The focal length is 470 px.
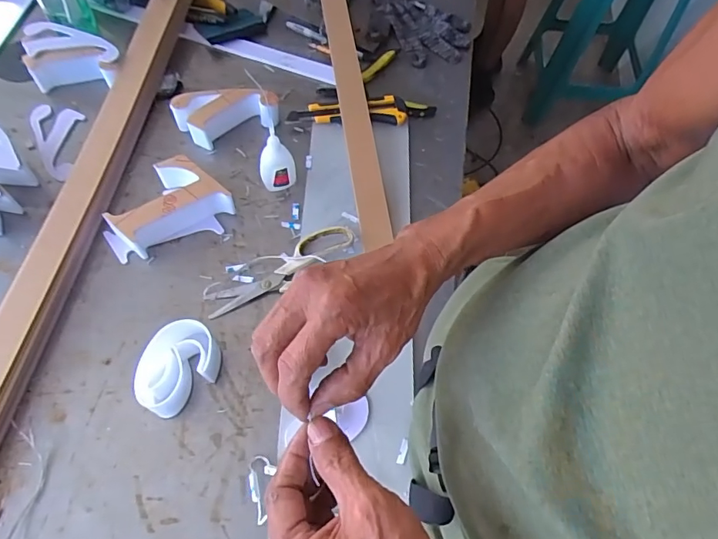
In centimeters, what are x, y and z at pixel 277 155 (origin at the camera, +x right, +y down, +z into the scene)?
(-9.9, -14.0, 58.3)

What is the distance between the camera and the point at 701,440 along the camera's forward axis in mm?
204

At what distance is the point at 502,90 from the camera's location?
5.853ft

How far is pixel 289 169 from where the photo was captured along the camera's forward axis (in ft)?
2.000

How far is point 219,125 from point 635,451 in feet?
1.920

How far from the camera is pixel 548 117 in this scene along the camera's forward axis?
5.381 feet

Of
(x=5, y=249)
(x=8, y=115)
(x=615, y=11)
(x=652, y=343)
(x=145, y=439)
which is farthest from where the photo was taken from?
(x=615, y=11)

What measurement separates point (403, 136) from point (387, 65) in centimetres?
14.6

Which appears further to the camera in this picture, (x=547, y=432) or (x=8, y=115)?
(x=8, y=115)

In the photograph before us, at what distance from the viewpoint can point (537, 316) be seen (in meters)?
0.305

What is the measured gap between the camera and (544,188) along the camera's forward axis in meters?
0.356

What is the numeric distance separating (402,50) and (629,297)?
2.047ft

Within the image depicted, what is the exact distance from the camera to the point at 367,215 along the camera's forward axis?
59.1cm

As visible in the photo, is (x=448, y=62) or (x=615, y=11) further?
(x=615, y=11)

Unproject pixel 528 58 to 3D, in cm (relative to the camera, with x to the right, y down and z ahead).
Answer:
(66.1, -82.2, 185.1)

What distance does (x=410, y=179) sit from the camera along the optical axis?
64.2 cm

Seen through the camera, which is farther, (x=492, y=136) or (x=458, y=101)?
(x=492, y=136)

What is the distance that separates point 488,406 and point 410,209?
1.166ft

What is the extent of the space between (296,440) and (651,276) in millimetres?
221

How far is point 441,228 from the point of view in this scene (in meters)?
0.334

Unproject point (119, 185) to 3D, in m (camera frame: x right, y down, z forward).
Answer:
(-0.311, -0.109, 0.620)

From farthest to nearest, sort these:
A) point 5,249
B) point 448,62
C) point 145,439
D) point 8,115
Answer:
point 448,62 → point 8,115 → point 5,249 → point 145,439

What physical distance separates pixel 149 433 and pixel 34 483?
10.9cm
